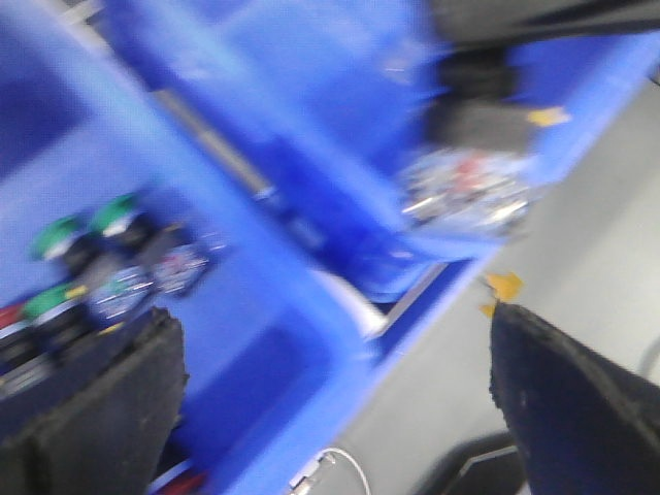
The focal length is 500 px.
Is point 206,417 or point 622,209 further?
point 622,209

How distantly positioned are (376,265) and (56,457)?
0.248 m

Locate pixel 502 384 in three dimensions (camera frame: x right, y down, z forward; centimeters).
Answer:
(3.6, 3.3, 10.5)

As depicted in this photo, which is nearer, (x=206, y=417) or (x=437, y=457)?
(x=206, y=417)

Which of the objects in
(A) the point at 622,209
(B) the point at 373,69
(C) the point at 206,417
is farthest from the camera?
(A) the point at 622,209

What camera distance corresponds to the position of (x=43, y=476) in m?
0.063

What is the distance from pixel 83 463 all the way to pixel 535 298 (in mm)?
1254

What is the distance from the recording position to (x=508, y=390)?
10.2cm

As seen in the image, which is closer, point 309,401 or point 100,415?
point 100,415

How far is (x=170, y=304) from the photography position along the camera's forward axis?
35.6cm

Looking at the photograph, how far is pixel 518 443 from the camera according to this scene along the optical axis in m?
0.100

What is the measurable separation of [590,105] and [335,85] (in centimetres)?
22.3

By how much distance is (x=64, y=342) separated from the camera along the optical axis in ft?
1.046

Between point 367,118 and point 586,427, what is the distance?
37.0 cm

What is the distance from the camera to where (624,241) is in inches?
49.60

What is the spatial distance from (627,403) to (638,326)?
4.314 feet

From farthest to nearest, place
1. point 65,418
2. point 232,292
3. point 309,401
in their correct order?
point 232,292 > point 309,401 > point 65,418

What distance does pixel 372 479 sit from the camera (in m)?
1.029

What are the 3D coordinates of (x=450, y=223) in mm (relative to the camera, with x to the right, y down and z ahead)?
(35, 0, 150)

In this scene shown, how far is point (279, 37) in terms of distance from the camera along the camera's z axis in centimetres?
43.7

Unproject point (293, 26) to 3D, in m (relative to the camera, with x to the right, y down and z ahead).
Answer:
(-0.033, -0.173, 0.443)

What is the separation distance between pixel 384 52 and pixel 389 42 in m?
0.011

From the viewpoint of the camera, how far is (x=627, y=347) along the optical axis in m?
1.164
